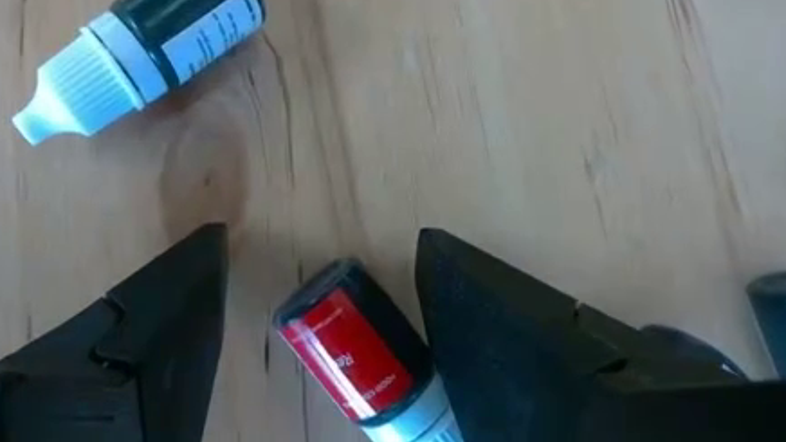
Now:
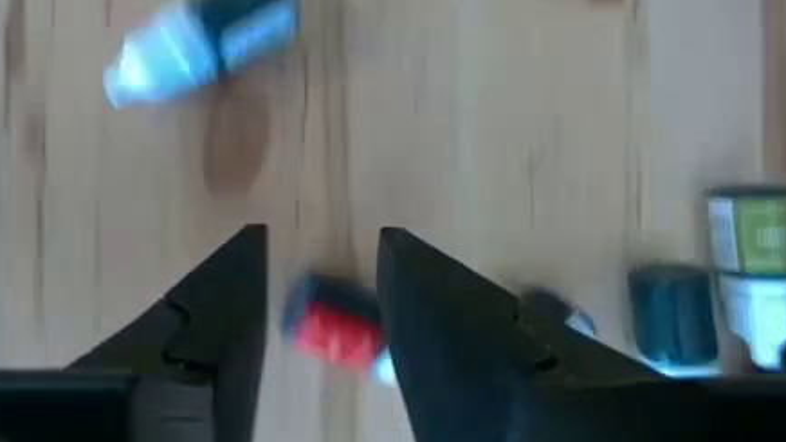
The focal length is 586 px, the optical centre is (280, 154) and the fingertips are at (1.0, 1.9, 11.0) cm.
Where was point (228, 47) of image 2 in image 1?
[174, 50]
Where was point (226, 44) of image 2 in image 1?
[171, 45]
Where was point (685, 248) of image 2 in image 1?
out of view
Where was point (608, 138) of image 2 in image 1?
[676, 118]
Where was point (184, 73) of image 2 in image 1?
[123, 92]
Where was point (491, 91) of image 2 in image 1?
[519, 77]
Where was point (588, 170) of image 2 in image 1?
[661, 163]
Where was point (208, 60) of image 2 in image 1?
[152, 73]
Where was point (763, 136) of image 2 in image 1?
out of view
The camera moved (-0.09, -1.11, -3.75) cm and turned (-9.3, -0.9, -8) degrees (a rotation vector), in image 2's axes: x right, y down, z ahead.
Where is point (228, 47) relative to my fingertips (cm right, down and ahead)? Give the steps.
In image 1: (174, 50)
Lens distortion: small
With the camera's turn undone = (174, 50) rotated by (9.3, 0.9, 8) degrees = (202, -65)
Shift in y = -65 - 47 = -112 px
Pixels from centre = -65 - 154 = -219 px
Depth = (focal length * move down - pixels from centre * move ahead) / shift = (586 * (-1.11) - (-219) * (-3.75)) / (-112) = (-650.46 - 821.25) / (-112) = -1471.71 / (-112) = 13.1 cm
Right of the camera = (x - centre x) * depth / focal length = (228 - 280) * 13.1 / 586 = -1.2 cm
Down from the camera = (y - centre y) * depth / focal length = (47 - 154) * 13.1 / 586 = -2.4 cm
Offset = (right, down, depth) - fingertips = (-1.2, -2.4, 13.1) - (1.0, 1.9, 11.0) = (-2.2, -4.3, 2.1) cm
Would the fingertips close on that exact spot? no
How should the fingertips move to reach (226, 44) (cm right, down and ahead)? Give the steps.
In image 1: (171, 45)
Lens distortion: small
With the camera's turn undone = (171, 45) rotated by (9.3, 0.9, 8) degrees = (199, -71)
Shift in y = -71 - 44 = -115 px
Pixels from centre = -71 - 154 = -225 px
Depth = (focal length * move down - pixels from centre * move ahead) / shift = (586 * (-1.11) - (-225) * (-3.75)) / (-115) = (-650.46 - 843.75) / (-115) = -1494.21 / (-115) = 13.0 cm
Right of the camera = (x - centre x) * depth / focal length = (226 - 280) * 13.0 / 586 = -1.2 cm
Down from the camera = (y - centre y) * depth / focal length = (44 - 154) * 13.0 / 586 = -2.4 cm
Offset = (right, down, depth) - fingertips = (-1.2, -2.4, 13.0) - (1.0, 1.9, 11.0) = (-2.2, -4.3, 2.0) cm
Would the fingertips close on that exact spot? no
